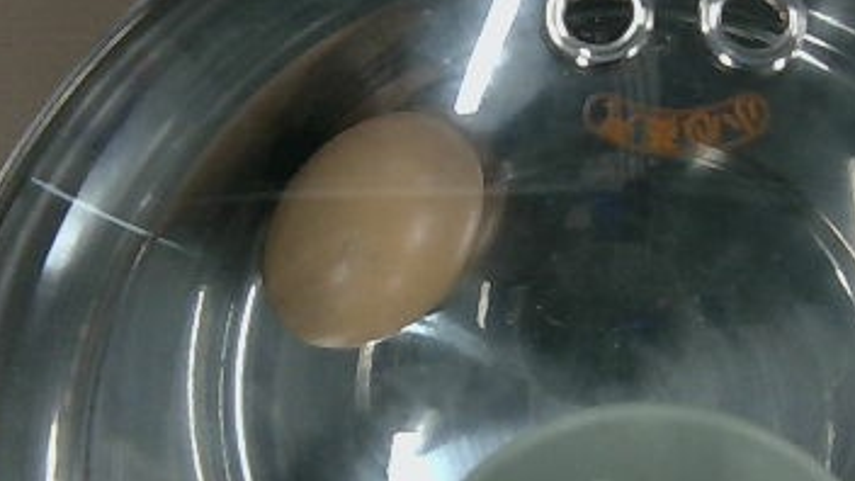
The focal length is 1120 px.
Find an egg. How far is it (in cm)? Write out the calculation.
Location: (375, 224)
Edges: (283, 322), (465, 140)
Span in the image = √((465 - 283)² + (322 - 140)²) = 257 px
Real span ≈ 5.7 cm
Depth = focal length · real span / span in the image = 1120 · 5.7 / 257 = 24.8 cm
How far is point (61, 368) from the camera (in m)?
0.20
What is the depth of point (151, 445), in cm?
22.4
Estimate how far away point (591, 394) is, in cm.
27.9
